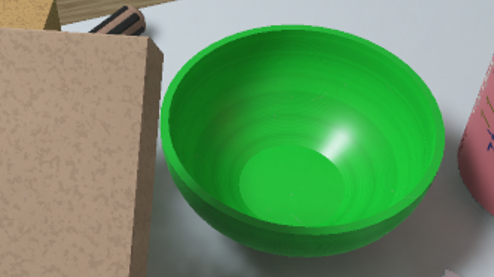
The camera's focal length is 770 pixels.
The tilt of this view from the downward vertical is 41 deg.
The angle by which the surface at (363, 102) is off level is 55 deg.
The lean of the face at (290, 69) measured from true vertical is 26 deg.
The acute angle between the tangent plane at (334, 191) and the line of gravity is 90 deg.
